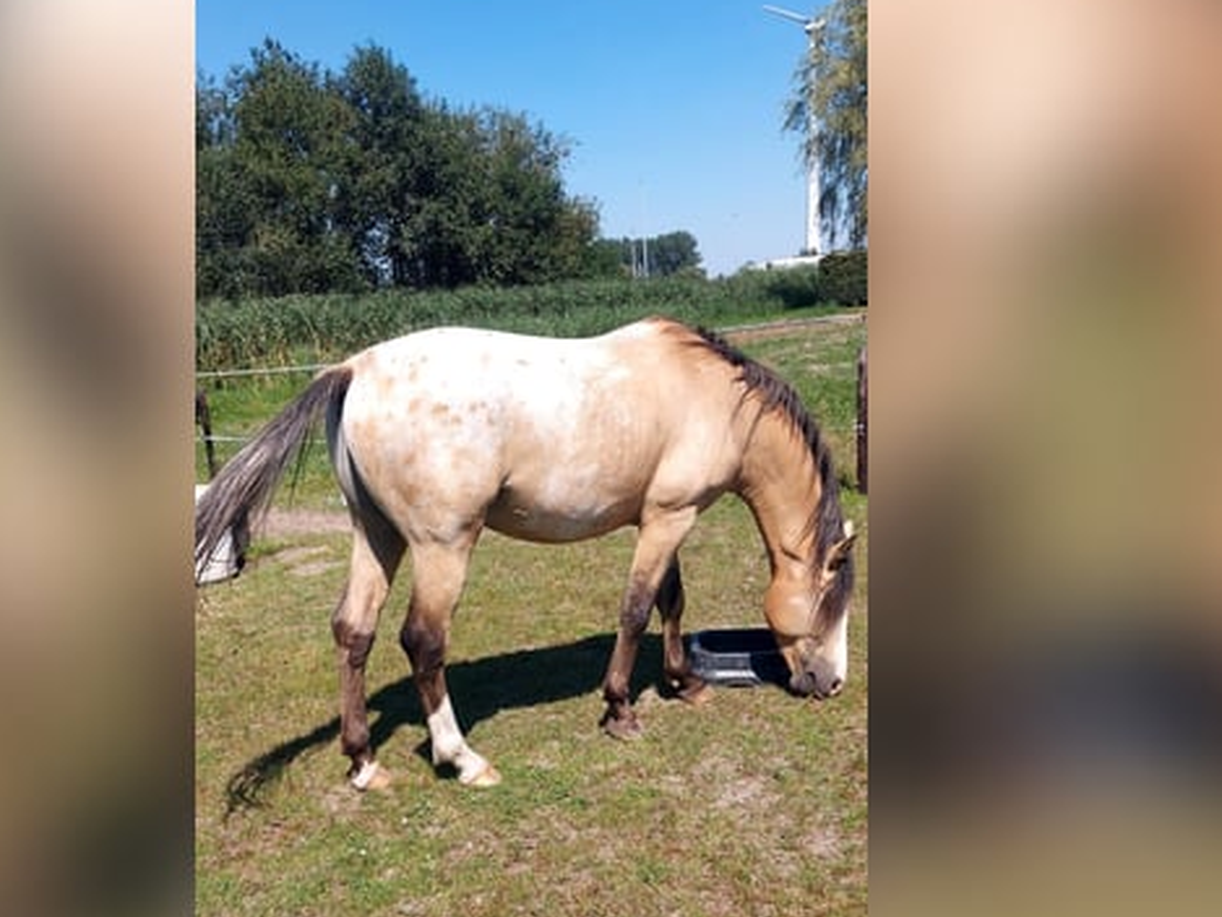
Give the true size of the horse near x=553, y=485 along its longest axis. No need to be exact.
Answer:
2.6 m.
